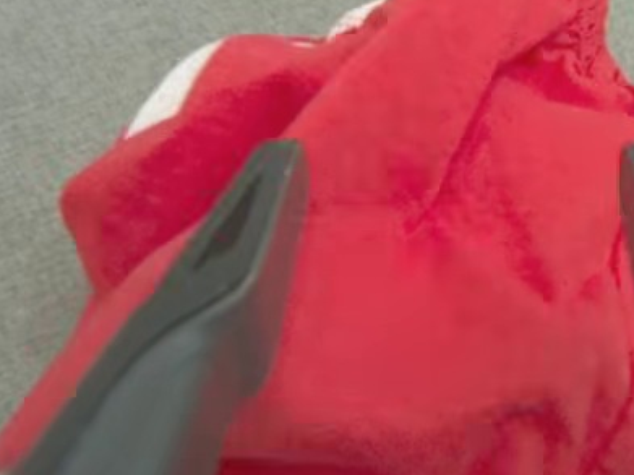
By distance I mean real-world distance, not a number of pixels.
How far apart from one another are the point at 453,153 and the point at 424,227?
0.55 inches

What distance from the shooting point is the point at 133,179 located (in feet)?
0.454

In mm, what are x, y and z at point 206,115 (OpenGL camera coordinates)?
(-18, 21, -136)

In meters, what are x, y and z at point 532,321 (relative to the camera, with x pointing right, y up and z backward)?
(0.029, -0.011, -0.105)

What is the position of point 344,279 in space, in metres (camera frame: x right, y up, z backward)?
(0.004, -0.005, -0.109)

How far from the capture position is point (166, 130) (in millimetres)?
138

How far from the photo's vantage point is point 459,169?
0.125 meters

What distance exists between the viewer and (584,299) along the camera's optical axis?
0.108m

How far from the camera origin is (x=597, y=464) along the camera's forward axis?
0.104m

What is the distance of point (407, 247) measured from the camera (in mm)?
113

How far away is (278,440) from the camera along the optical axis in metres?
0.099

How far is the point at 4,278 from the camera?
193 millimetres

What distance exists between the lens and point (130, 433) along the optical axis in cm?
7.1
